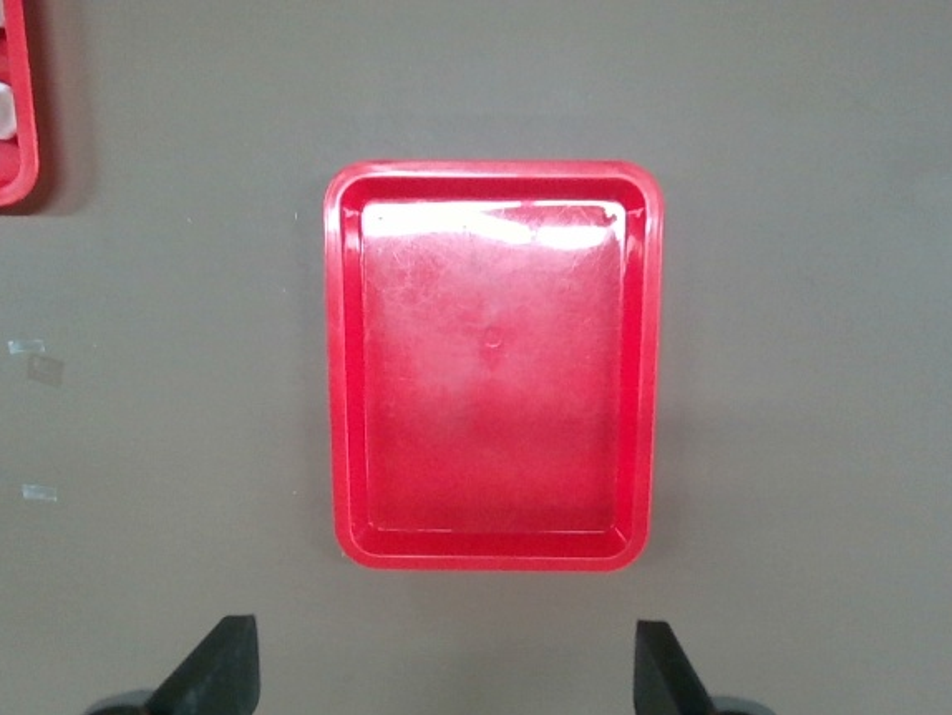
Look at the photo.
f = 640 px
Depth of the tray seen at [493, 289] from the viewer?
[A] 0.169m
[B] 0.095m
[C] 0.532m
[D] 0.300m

C

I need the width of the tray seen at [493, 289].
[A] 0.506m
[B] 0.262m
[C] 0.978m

B

